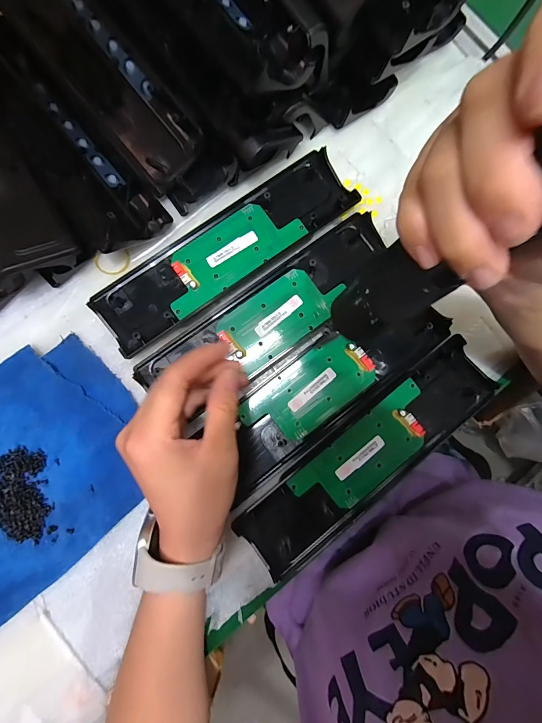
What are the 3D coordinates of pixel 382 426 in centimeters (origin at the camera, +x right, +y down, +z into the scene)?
(9.6, 5.6, 28.9)

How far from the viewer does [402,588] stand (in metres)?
0.247

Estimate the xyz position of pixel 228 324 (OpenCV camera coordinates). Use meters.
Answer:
(-0.037, -0.032, 0.296)

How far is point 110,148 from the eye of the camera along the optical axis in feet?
1.015

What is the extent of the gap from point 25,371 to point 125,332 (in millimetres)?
86

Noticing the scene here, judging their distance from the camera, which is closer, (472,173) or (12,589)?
(472,173)

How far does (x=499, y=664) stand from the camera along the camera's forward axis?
0.179 m

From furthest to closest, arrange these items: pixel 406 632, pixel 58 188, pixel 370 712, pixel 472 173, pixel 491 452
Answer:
1. pixel 491 452
2. pixel 58 188
3. pixel 406 632
4. pixel 370 712
5. pixel 472 173

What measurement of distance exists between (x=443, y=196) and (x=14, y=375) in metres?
0.328

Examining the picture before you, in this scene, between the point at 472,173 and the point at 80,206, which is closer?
the point at 472,173

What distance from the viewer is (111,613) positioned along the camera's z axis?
277mm

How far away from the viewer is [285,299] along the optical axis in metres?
0.300

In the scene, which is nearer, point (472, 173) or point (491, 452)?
point (472, 173)

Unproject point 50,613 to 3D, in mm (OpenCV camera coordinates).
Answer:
(-179, 204, 274)

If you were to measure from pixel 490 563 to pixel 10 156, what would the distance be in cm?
47.0

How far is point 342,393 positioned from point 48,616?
30.1 centimetres

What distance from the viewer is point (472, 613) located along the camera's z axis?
0.676ft

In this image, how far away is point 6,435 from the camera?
286 mm

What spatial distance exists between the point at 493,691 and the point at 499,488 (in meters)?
0.156

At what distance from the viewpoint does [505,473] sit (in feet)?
3.498

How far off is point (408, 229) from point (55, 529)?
331 mm

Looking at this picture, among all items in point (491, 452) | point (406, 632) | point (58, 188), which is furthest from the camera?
point (491, 452)

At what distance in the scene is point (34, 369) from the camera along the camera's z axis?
0.935 feet
